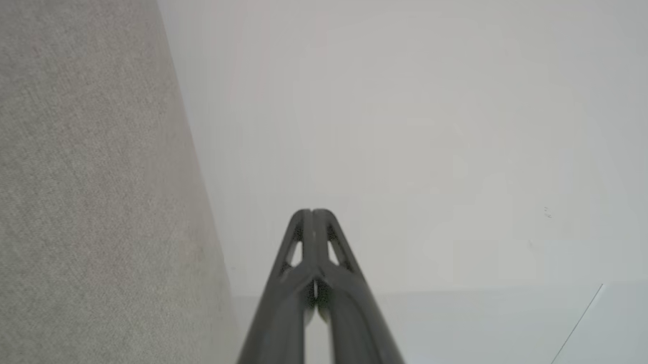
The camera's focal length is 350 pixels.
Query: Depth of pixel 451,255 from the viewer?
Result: Around 31.3 in.
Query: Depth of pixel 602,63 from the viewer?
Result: Around 20.6 in.
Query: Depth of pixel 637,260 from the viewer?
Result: Around 31.0 in.
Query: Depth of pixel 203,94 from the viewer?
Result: Around 22.7 in.
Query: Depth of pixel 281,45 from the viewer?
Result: Around 20.9 in.
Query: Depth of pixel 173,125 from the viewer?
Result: Around 12.7 in.
